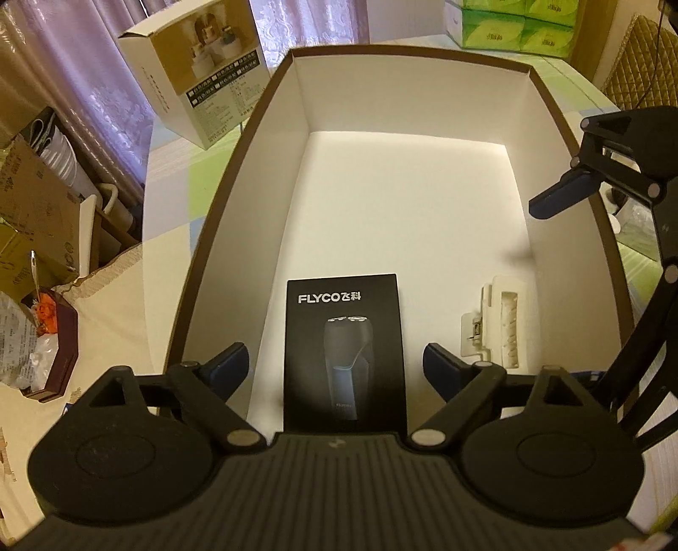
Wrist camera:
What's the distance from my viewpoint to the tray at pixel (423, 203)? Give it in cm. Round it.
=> 30 centimetres
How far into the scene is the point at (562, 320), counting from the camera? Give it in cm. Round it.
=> 19 centimetres
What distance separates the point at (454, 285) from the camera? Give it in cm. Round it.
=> 26 centimetres
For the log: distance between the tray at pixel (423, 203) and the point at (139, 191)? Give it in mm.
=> 1534 millimetres
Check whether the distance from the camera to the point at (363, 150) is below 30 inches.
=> yes
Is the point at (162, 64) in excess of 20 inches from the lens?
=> no
